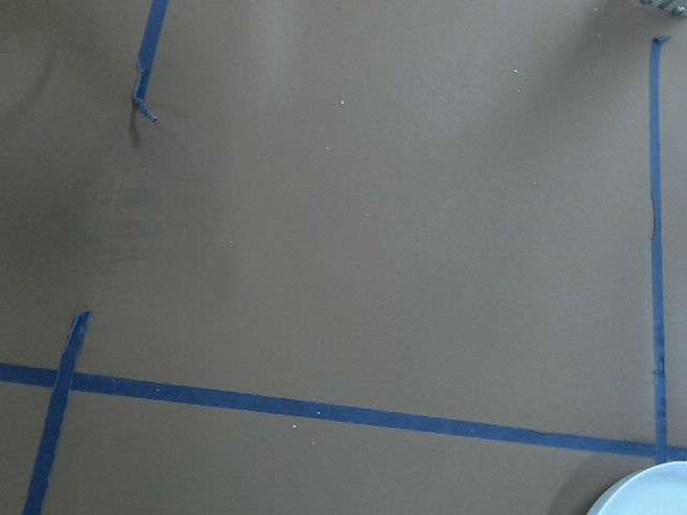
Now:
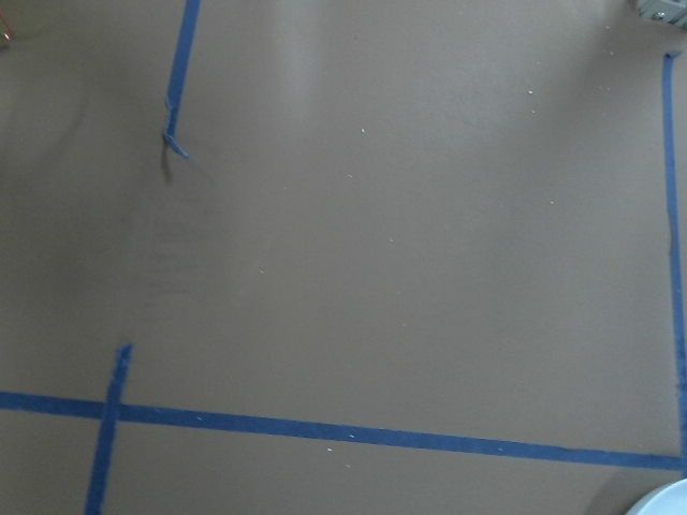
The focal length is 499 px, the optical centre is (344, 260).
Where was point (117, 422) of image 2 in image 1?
[70, 391]
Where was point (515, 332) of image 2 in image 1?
[491, 312]
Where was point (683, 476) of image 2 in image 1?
[656, 463]
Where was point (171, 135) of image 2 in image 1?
[140, 99]
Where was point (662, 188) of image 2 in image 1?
[646, 173]
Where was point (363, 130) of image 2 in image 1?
[341, 101]
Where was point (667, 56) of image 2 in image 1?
[655, 40]
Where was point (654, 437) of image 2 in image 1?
[629, 424]
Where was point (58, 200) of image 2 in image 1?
[19, 159]
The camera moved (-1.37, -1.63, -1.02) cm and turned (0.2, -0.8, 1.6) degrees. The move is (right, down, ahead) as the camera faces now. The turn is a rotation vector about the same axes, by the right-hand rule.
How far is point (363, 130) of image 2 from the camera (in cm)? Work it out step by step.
Match in image 1: (341, 101)
Lens distortion: small
Corrected for the turn = (341, 101) rotated by (-0.2, 0.8, -1.6) degrees = (344, 103)
Disparity in y = 103 − 130 = -27 px
Pixels from centre = 103 − 260 = -157 px
Depth = (focal length × move down − pixels from centre × move ahead) / disparity = (499 × (-1.63) − (-157) × (-1.02)) / (-27) = (-813.37 − 160.14) / (-27) = -973.51 / (-27) = 36.1 cm
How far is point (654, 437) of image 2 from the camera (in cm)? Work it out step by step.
Match in image 1: (629, 424)
Lens distortion: small
Corrected for the turn = (629, 424) rotated by (-0.2, 0.8, -1.6) degrees = (643, 419)
Disparity in y = 419 − 437 = -18 px
Pixels from centre = 419 − 260 = 159 px
Depth = (focal length × move down − pixels from centre × move ahead) / disparity = (499 × (-1.63) − 159 × (-1.02)) / (-18) = (-813.37 − (-162.18)) / (-18) = -651.19 / (-18) = 36.2 cm
